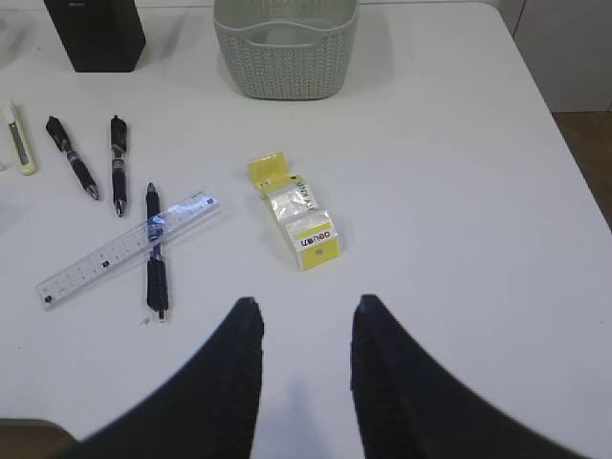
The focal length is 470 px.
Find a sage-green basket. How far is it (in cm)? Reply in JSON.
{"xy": [285, 48], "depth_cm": 47.2}
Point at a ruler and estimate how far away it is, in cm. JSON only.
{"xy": [164, 225], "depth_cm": 41.2}
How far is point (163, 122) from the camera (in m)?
0.519
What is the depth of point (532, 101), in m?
0.524
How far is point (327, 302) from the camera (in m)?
0.376
